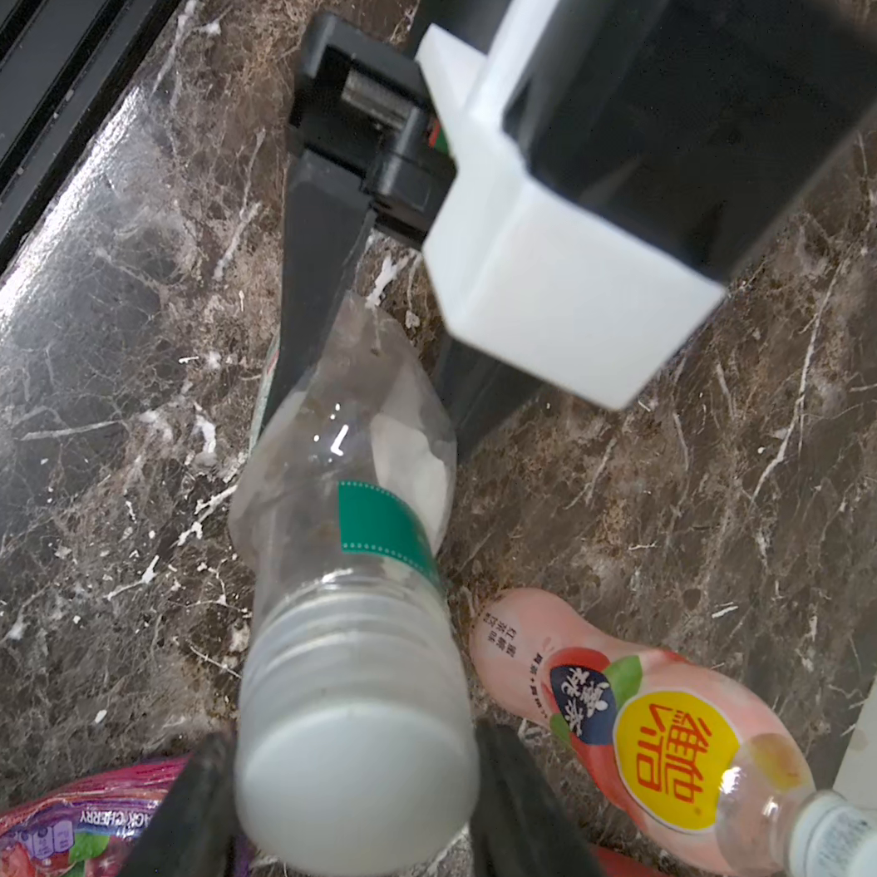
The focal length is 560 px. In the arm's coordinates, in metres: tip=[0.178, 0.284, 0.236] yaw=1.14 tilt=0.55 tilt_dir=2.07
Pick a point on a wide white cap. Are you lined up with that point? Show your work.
Wide white cap: at (355, 795)
Where the gripper would land: (362, 758)
Offset right in the picture: about -0.005 m
Offset up in the picture: about 0.001 m
Picture right, in the arm's axes = (cos(yaw), sin(yaw)) = (cos(1.14), sin(1.14)) = (0.418, 0.909)
Picture up, in the arm's axes = (-sin(yaw), cos(yaw)) = (-0.909, 0.418)
Move = offset right * picture right + offset up * picture up = -0.005 * (0.418, 0.909) + 0.001 * (-0.909, 0.418) = (-0.003, -0.004) m
New position = tip + move = (0.178, 0.284) + (-0.003, -0.004) = (0.175, 0.280) m
Length of the move = sqrt((-0.003)^2 + (-0.004)^2) = 0.005 m
Lined up (within 0.02 m)? 0.005 < 0.02, so yes
